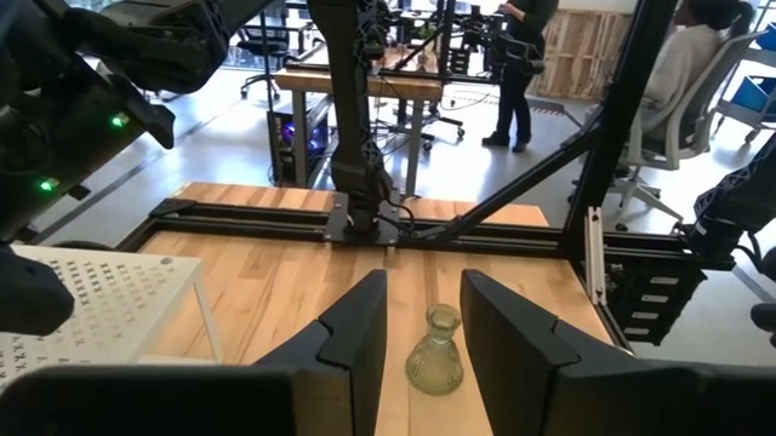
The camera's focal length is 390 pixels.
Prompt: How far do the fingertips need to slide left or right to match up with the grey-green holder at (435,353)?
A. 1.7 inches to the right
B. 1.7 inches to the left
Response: A. 1.7 inches to the right

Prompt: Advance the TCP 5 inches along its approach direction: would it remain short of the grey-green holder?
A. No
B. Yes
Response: B. Yes

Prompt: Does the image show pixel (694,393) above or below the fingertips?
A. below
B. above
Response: A. below

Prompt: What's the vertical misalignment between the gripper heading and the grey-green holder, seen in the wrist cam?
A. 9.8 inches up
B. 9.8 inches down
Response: B. 9.8 inches down

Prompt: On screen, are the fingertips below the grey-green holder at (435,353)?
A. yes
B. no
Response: B. no

